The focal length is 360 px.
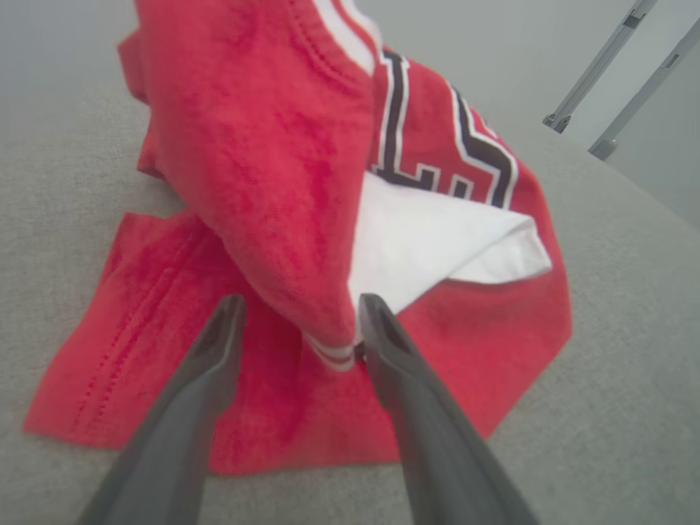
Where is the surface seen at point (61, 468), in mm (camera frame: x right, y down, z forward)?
(-73, 52, 78)

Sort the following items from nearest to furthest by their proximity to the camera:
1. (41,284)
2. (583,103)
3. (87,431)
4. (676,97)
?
(87,431) → (41,284) → (676,97) → (583,103)

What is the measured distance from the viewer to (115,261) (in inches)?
4.69

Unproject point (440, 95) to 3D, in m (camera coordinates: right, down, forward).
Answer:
(0.030, -0.055, 0.123)

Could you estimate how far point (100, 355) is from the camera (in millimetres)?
96

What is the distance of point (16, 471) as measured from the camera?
0.074 metres

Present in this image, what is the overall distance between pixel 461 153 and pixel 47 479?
0.153 m

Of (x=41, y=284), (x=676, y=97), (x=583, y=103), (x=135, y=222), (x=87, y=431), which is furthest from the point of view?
(x=583, y=103)

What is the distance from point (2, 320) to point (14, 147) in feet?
0.310

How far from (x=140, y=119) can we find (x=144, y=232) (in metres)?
0.098

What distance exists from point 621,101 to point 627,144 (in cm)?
9.9

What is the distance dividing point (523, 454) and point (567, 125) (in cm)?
107.3

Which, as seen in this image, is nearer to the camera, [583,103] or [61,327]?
[61,327]

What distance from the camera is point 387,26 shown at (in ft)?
2.004

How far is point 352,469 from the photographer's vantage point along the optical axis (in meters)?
0.107

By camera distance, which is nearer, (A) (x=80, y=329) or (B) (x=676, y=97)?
(A) (x=80, y=329)

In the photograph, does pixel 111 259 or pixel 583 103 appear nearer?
pixel 111 259

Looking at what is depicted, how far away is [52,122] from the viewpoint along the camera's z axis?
162mm

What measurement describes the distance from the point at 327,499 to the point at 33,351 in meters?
0.096

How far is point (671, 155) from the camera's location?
815 millimetres

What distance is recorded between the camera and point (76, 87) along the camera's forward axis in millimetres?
191

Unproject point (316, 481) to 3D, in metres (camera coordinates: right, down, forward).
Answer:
(-0.009, 0.064, 0.101)

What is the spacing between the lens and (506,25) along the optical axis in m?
0.738
